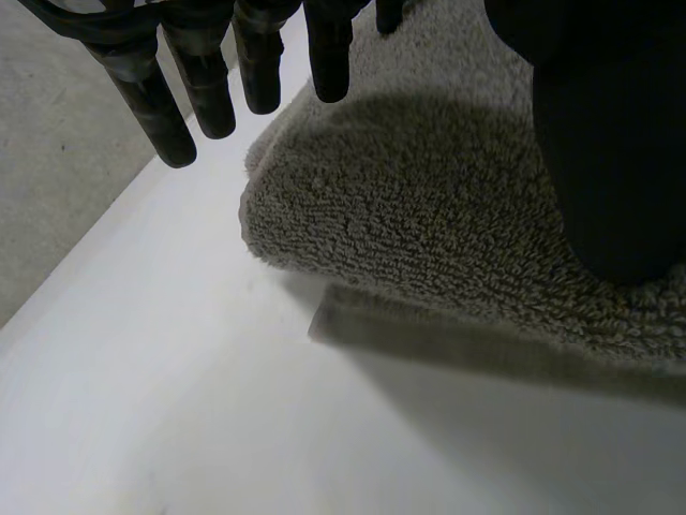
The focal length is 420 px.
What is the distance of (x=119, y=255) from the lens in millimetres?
458

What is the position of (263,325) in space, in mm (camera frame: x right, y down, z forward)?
(-44, 35, 228)

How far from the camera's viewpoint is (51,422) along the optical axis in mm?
319

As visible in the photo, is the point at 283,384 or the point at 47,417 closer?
the point at 283,384

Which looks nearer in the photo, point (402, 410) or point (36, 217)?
point (402, 410)

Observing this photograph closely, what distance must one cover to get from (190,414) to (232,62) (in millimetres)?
626

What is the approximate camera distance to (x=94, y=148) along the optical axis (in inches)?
24.96

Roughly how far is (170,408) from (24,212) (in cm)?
55.5

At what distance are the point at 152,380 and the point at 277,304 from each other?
0.10 meters

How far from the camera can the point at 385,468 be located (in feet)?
0.49

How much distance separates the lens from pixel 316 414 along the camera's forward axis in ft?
0.57

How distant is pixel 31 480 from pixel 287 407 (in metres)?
0.23

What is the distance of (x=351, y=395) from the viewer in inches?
6.76

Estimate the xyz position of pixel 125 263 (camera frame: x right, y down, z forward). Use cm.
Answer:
(-22.4, 0.2, 43.1)

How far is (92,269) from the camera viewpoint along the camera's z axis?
0.49 metres

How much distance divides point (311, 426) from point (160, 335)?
6.58 inches

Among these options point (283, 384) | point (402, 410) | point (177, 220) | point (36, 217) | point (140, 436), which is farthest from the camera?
point (36, 217)

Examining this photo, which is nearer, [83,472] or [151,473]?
[151,473]

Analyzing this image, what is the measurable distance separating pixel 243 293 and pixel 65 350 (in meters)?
0.25

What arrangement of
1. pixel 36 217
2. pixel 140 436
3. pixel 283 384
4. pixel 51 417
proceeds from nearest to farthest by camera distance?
pixel 283 384
pixel 140 436
pixel 51 417
pixel 36 217

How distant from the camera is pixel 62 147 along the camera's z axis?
0.61 m

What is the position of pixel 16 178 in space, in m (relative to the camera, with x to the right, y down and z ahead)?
(-0.469, -0.118, 0.598)

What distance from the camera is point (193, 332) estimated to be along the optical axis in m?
0.27
